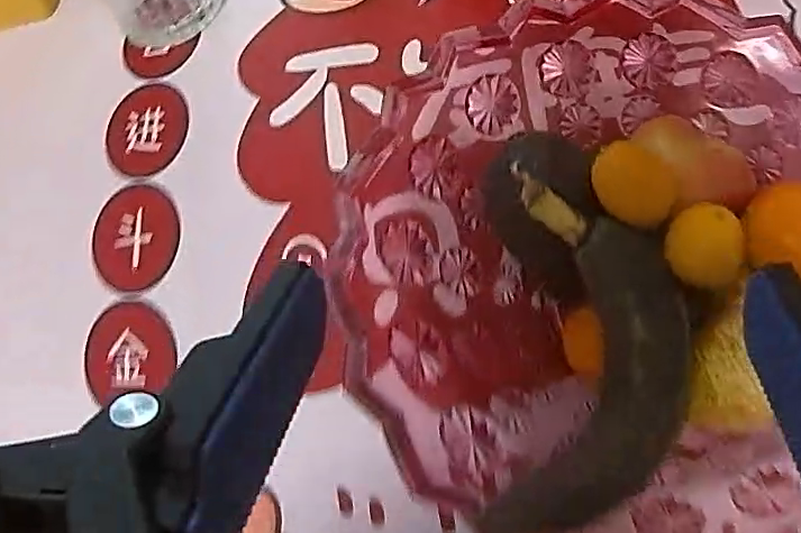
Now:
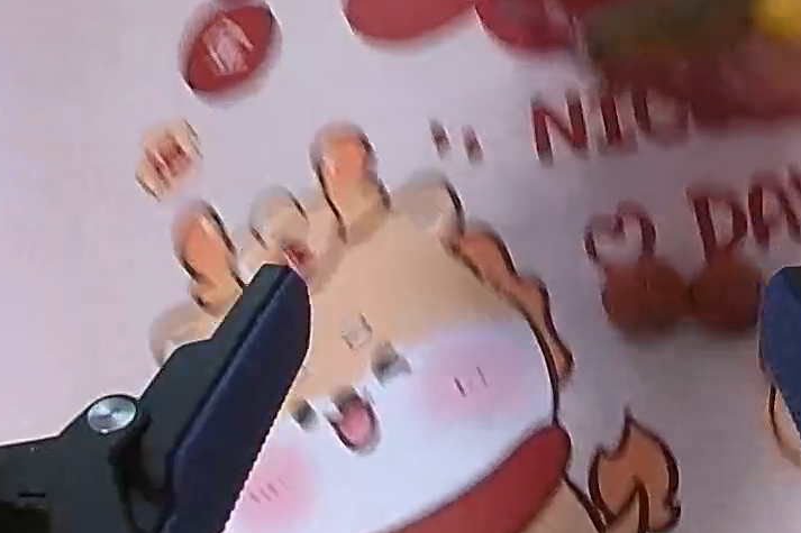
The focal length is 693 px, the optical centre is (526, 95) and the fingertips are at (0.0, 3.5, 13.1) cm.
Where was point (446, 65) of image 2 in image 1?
[350, 420]
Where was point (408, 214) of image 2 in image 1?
out of view
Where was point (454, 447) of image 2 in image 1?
out of view
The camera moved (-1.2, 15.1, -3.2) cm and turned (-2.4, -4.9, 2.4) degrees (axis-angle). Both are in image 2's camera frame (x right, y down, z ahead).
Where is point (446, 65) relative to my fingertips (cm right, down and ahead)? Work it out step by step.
Match in image 1: (350, 420)
Lens distortion: too large to triangulate
Depth ~ 32.6 cm
Right of the camera = (x - centre x) * depth / focal length = (446 - 526) * 32.6 / 693 = -3.8 cm
Down from the camera = (y - centre y) * depth / focal length = (65 - 95) * 32.6 / 693 = -1.4 cm
Offset = (right, down, depth) - fingertips = (-3.8, -1.4, 32.6) - (0.0, 3.5, 13.1) = (-3.8, -4.9, 19.5) cm
If I closed now, would that point be between the fingertips? no
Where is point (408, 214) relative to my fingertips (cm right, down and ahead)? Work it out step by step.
Match in image 1: out of view, so can't triangulate
Depth ~ 28.7 cm
Right of the camera = (x - centre x) * depth / focal length = (408 - 526) * 28.7 / 693 = -4.9 cm
Down from the camera = (y - centre y) * depth / focal length = (214 - 95) * 28.7 / 693 = 4.9 cm
Offset = (right, down, depth) - fingertips = (-4.9, 4.9, 28.7) - (0.0, 3.5, 13.1) = (-4.9, 1.4, 15.6) cm
If I closed now, would that point be between the fingertips? no
